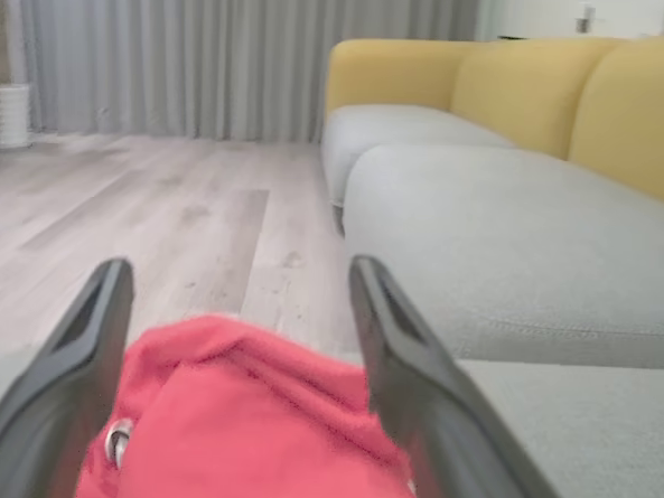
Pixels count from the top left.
<question>Is pixel (x=632, y=0) nearer to the camera than pixel (x=381, y=209), or the other way round?</question>
<answer>pixel (x=381, y=209)</answer>
<question>Is pixel (x=651, y=57) nearer to the camera than pixel (x=183, y=109), or the other way round?</question>
<answer>pixel (x=651, y=57)</answer>
<question>Is pixel (x=326, y=31) nearer to the camera than pixel (x=513, y=223), or the other way round?</question>
<answer>pixel (x=513, y=223)</answer>
